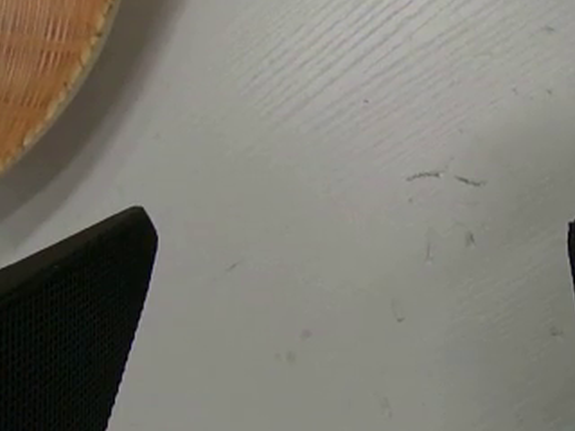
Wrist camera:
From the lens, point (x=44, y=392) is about 113mm away.
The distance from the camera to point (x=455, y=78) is 313mm.
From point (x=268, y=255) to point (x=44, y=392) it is 256mm.
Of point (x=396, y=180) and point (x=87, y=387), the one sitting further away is point (x=396, y=180).
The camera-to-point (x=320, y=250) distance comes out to 354mm.
